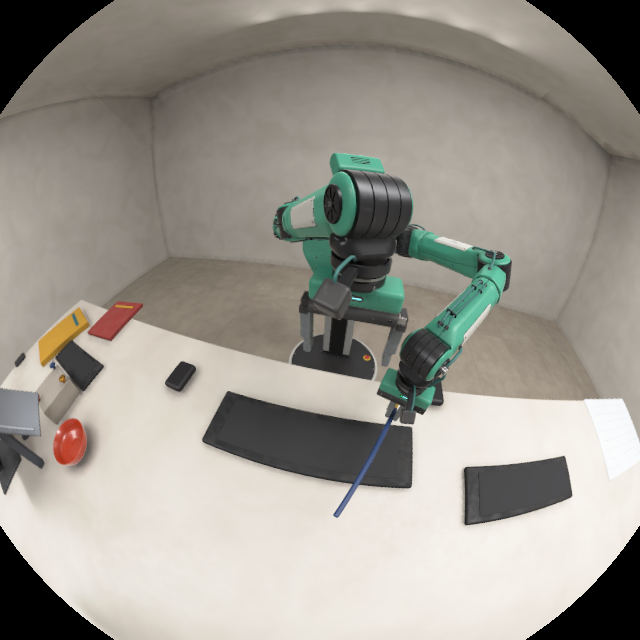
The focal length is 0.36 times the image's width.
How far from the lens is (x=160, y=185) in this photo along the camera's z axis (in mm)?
2685

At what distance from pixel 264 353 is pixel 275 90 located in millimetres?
2975

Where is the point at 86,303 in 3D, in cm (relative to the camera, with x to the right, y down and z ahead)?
(-168.7, -11.9, 103.5)

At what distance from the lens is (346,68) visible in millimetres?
1395

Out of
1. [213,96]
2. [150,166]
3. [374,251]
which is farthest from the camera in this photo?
[150,166]

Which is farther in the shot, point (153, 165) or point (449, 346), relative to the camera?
point (153, 165)

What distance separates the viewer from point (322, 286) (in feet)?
0.591

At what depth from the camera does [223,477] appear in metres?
0.458

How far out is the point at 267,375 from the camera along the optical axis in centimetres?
74.2

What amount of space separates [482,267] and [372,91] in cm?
255.7

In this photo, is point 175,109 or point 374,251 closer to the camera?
point 374,251

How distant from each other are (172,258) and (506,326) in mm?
5359

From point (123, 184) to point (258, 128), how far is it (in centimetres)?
218.1

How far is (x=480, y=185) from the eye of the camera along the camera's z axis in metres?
1.856

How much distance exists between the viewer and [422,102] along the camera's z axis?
1478 millimetres

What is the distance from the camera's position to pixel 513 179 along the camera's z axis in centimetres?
164.0

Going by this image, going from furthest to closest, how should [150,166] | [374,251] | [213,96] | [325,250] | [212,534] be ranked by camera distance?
[150,166] > [213,96] > [325,250] > [212,534] > [374,251]

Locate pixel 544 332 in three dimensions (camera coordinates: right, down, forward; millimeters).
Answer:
(3274, 182, 2193)

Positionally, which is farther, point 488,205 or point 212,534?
point 488,205

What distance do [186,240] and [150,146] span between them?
1.865m

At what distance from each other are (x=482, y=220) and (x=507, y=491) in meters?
2.802

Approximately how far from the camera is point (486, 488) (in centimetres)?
39.1

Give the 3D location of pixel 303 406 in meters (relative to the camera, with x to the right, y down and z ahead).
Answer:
(-0.050, 0.261, 0.656)
